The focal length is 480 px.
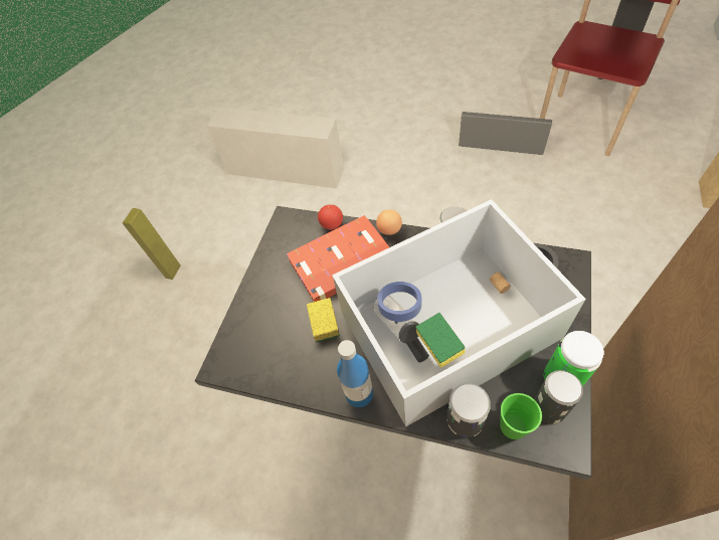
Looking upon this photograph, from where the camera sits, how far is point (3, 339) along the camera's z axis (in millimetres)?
2276

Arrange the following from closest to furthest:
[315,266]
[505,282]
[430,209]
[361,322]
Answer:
[361,322]
[505,282]
[315,266]
[430,209]

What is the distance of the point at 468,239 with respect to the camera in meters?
1.141

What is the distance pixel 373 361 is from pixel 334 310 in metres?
0.200

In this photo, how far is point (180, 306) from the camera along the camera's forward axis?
2.283 metres

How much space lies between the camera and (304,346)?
1106 mm

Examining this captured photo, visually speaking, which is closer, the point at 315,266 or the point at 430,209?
the point at 315,266

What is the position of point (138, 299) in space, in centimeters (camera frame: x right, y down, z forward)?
(-107.2, 14.1, 232.9)

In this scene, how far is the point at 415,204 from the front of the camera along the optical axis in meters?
2.493

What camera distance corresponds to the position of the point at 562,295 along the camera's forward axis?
964 millimetres

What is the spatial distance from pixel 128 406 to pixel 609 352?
6.093 ft

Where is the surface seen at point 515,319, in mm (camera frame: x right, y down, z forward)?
(354, 112, 1089)

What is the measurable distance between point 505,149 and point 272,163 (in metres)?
1.283

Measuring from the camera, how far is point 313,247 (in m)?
1.227

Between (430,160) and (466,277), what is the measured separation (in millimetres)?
1632

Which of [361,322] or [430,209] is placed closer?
[361,322]

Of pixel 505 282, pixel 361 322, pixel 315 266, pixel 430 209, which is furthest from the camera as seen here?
pixel 430 209

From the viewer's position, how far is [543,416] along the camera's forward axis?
944mm

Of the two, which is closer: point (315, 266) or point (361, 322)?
point (361, 322)

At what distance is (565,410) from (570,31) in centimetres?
226.4

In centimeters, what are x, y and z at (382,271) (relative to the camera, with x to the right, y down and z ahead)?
(5.1, 0.2, 106.4)

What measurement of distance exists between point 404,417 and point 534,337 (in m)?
0.300

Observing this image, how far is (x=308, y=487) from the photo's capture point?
1785 mm
